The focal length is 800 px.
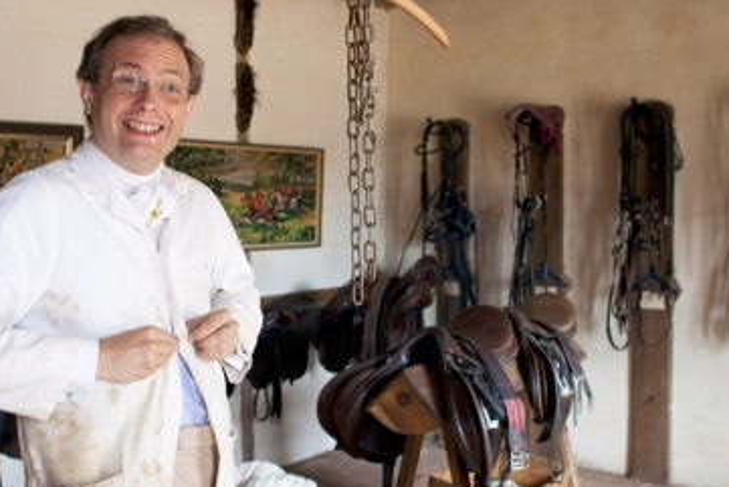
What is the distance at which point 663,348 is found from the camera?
4.08 metres

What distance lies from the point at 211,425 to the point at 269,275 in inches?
106

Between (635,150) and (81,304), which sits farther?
(635,150)

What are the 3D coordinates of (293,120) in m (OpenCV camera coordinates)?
(-0.39, -0.67, 4.38)

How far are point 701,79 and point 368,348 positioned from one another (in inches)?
79.5

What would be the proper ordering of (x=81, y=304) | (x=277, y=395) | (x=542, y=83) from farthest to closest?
(x=542, y=83) → (x=277, y=395) → (x=81, y=304)

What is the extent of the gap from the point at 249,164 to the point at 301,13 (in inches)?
37.7

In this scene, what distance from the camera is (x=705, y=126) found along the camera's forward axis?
394 centimetres

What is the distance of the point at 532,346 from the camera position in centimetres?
280

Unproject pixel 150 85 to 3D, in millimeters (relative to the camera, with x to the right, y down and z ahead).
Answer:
(-410, -302, 1513)

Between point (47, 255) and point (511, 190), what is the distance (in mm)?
3424

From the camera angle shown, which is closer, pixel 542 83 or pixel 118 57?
pixel 118 57

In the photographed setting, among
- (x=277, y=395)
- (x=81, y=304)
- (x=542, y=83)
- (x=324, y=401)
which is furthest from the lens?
(x=542, y=83)

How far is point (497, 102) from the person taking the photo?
457 centimetres

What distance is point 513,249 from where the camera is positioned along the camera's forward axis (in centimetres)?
451

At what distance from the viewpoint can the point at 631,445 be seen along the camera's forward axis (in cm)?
423

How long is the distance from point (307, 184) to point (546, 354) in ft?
6.72

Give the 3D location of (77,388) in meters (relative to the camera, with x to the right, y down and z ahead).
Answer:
(-0.49, 0.25, 1.33)

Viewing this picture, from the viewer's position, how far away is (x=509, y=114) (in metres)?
4.19

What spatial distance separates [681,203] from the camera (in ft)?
13.2

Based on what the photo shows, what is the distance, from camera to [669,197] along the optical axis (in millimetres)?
3933

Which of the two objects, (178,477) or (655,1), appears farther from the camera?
(655,1)

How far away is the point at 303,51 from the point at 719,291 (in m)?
2.44
